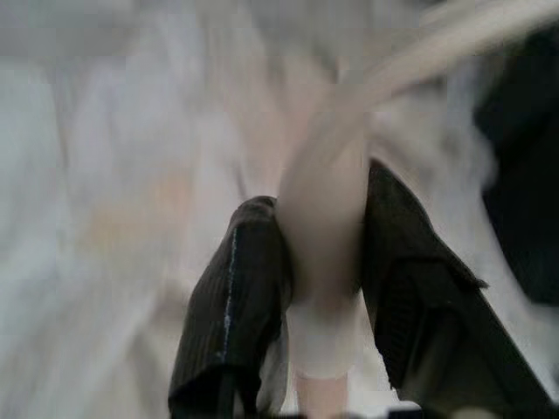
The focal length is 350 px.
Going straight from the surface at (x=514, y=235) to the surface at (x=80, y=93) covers 1135mm.
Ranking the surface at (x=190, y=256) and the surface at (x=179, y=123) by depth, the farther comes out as the surface at (x=179, y=123).
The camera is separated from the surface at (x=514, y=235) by 834mm.
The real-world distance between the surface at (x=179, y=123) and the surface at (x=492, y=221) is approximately 834mm.
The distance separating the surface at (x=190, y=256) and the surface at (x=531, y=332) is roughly 778mm.
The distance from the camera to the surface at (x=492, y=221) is 886mm.
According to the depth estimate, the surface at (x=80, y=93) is 904mm from the camera.
